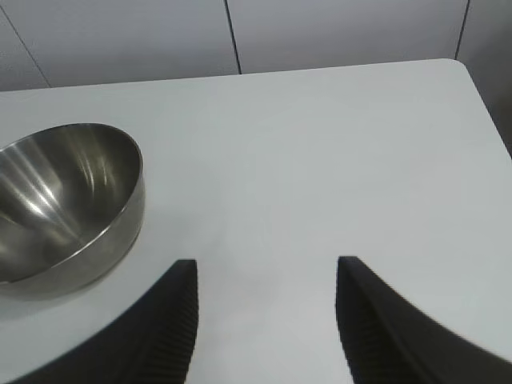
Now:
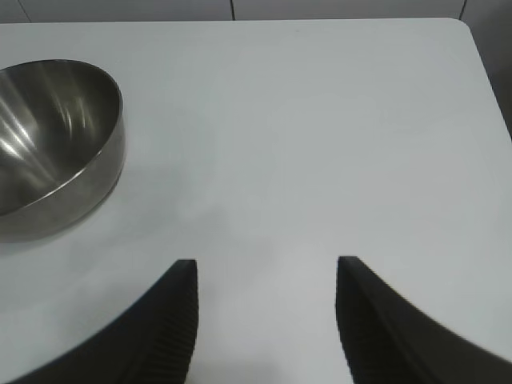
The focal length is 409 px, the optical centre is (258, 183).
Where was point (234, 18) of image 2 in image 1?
[241, 73]
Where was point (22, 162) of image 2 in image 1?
[47, 221]
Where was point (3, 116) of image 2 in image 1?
[29, 178]
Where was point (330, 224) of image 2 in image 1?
hidden
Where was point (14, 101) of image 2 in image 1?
[39, 163]
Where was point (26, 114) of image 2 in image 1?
[51, 175]
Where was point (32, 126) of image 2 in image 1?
[56, 185]
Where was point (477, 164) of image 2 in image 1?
[487, 201]
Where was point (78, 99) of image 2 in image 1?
[100, 159]
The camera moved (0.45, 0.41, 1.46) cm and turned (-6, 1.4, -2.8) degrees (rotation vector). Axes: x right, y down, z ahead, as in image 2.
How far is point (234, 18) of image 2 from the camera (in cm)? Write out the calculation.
Same point in image 1: (241, 73)
Lens distortion: small
Without the rotation = (241, 73) rotated by (6, -1.4, 2.8) degrees = (237, 24)
Disparity in y = 24 - 18 = 6 px, too small to triangulate
Depth ≈ 68.8 cm
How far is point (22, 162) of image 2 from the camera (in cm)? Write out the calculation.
Same point in image 1: (47, 221)
Lens distortion: small
Without the rotation = (47, 221) rotated by (6, -1.4, 2.8) degrees = (34, 168)
Disparity in x = 34 - 22 = 12 px
Pixels from centre = 34 - 258 = -224 px
Depth = (focal length · move right - pixels from centre · move ahead) / disparity = (409 · 0.45 - (-224) · 1.46) / 12 = (184.05 - (-327.04)) / 12 = 511.09 / 12 = 42.6 cm
